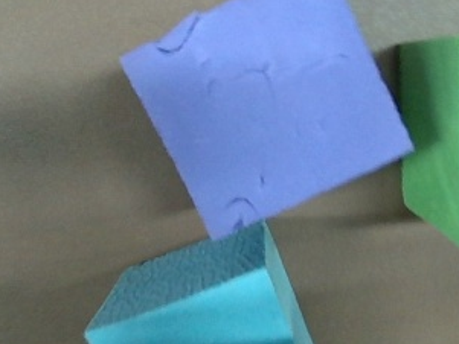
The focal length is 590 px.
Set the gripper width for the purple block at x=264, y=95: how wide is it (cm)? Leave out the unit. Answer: 6.1
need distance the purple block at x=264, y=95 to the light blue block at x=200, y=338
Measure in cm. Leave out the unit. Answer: 7.4
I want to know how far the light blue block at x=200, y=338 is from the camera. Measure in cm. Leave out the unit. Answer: 17.4
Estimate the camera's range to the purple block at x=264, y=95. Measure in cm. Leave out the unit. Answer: 16.1
